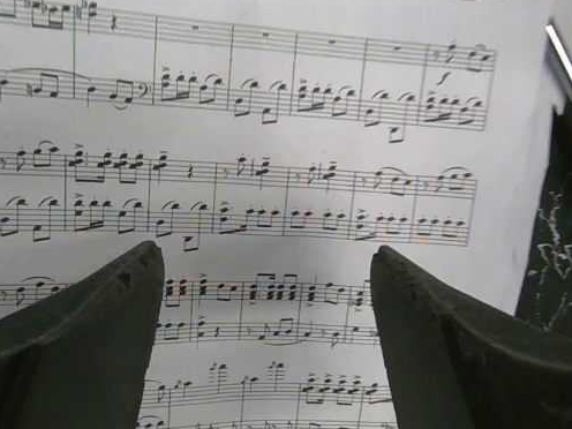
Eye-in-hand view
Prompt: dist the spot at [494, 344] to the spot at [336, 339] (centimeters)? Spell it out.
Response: Twelve centimetres

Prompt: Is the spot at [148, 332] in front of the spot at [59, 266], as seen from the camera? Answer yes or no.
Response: Yes

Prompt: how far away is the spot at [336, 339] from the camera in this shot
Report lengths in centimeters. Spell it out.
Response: Nineteen centimetres

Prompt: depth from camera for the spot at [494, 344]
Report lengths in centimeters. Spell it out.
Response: Eight centimetres

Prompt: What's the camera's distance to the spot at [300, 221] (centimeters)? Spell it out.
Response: Eighteen centimetres

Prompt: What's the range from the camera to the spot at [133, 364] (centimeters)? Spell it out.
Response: Twelve centimetres

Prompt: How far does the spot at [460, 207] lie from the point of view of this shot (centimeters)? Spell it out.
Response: Nineteen centimetres

